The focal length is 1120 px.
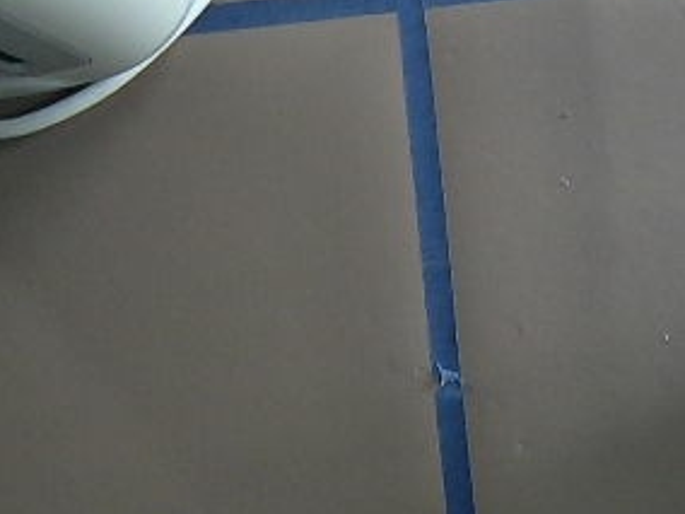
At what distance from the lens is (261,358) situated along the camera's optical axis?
37.9 cm

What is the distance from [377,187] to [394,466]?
94mm

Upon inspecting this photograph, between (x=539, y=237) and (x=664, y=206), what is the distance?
42mm

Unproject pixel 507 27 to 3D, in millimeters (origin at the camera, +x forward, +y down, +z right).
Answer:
(366, -74, 54)

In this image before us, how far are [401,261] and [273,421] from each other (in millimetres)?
69

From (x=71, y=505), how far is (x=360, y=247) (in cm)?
13.3

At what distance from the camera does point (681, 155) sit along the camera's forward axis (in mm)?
361

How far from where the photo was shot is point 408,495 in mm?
375

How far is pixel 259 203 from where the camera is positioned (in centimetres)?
37.7

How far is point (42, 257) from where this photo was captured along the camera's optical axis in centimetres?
38.6

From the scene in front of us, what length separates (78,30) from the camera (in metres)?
0.32

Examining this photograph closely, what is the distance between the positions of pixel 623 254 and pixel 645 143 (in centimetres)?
3.7

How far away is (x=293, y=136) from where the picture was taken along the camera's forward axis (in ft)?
1.23

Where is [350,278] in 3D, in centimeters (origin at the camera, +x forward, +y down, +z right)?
(37.5, 0.7, 0.3)

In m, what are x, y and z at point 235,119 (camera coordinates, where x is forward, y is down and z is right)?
(0.377, -0.045, -0.035)

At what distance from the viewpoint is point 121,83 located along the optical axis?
378 mm

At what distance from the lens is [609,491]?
36.7 centimetres

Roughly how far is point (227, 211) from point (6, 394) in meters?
0.10
